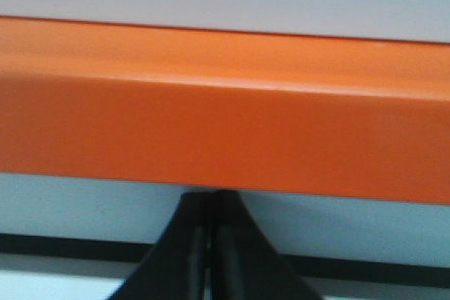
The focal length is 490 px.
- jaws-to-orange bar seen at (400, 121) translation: 3.1 cm to the right, 4.0 cm up, 2.6 cm back.
